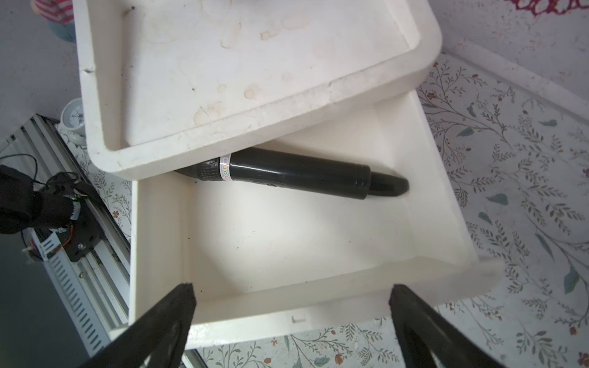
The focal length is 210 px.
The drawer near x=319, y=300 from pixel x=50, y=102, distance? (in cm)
82.7 centimetres
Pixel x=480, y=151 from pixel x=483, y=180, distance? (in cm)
5.0 centimetres
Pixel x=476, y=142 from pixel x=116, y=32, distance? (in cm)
53.3 centimetres
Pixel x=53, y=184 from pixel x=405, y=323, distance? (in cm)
67.2 centimetres
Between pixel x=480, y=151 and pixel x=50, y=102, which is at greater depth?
Pixel x=50, y=102
